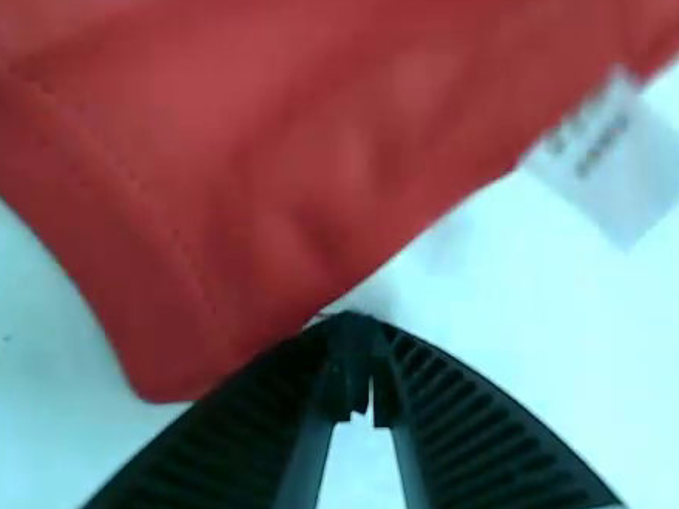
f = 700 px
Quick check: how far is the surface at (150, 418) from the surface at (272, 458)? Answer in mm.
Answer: 40mm.
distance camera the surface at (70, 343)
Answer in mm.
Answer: 122mm.
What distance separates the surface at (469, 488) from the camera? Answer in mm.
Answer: 88mm.
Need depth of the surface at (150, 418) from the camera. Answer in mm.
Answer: 128mm.
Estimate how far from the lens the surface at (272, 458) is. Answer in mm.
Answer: 96mm.
